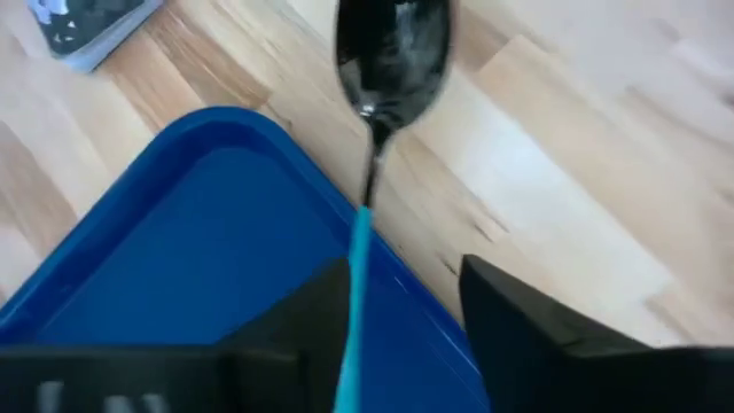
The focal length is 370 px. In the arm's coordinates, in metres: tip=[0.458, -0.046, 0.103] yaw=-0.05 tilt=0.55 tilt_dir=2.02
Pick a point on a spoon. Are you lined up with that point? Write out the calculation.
Spoon: at (393, 32)
Going straight down, the gripper lands at: (446, 265)
Offset right in the image ~ -0.006 m
Offset up in the image ~ 0.082 m
Image right, in the arm's axes = (cos(yaw), sin(yaw)) = (cos(-0.05), sin(-0.05)) = (0.999, -0.050)
Image up, in the arm's axes = (-sin(yaw), cos(yaw)) = (0.050, 0.999)
Move = offset right * image right + offset up * image up = -0.006 * (0.999, -0.050) + 0.082 * (0.050, 0.999) = (-0.002, 0.082) m
New position = tip + move = (0.458, -0.046) + (-0.002, 0.082) = (0.456, 0.036) m
Distance to move = sqrt((-0.002)**2 + 0.082**2) = 0.082 m
Lined up (within 0.02 m)? 0.082 >= 0.02, so no
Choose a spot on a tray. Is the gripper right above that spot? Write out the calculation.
Tray: at (210, 231)
Going straight down, the gripper lands at: (446, 265)
Offset right in the image ~ -0.156 m
Offset up in the image ~ 0.021 m
Image right, in the arm's axes = (cos(yaw), sin(yaw)) = (cos(-0.05), sin(-0.05)) = (0.999, -0.050)
Image up, in the arm's axes = (-sin(yaw), cos(yaw)) = (0.050, 0.999)
Move = offset right * image right + offset up * image up = -0.156 * (0.999, -0.050) + 0.021 * (0.050, 0.999) = (-0.155, 0.029) m
New position = tip + move = (0.458, -0.046) + (-0.155, 0.029) = (0.303, -0.017) m
Distance to move = sqrt((-0.155)**2 + 0.029**2) = 0.158 m
Lined up (within 0.02 m)? 0.158 >= 0.02, so no
